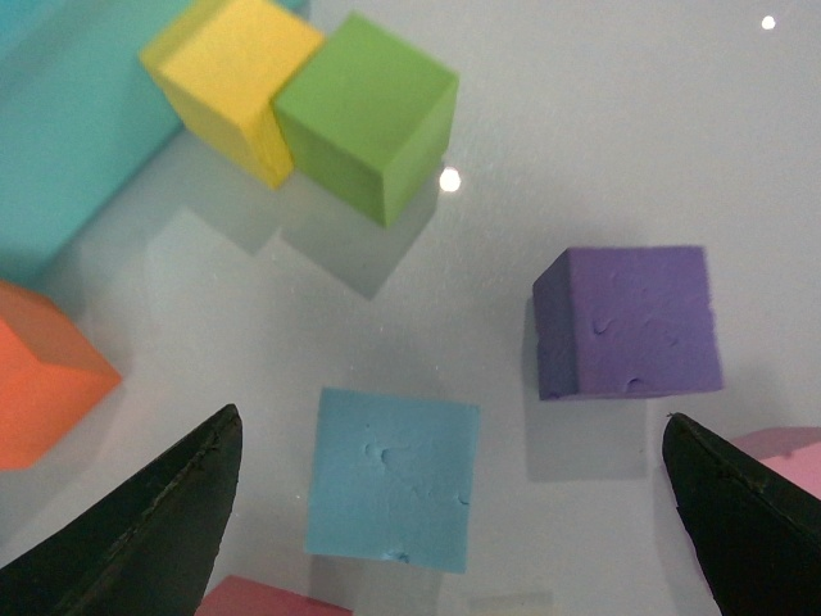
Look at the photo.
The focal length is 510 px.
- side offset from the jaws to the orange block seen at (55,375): Left: 0.144m.
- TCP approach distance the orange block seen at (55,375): 0.079m.
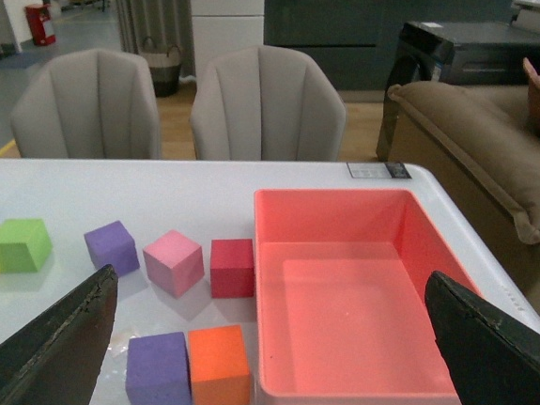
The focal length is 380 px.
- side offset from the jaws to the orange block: Left: 0.029m.
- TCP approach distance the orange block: 0.158m.
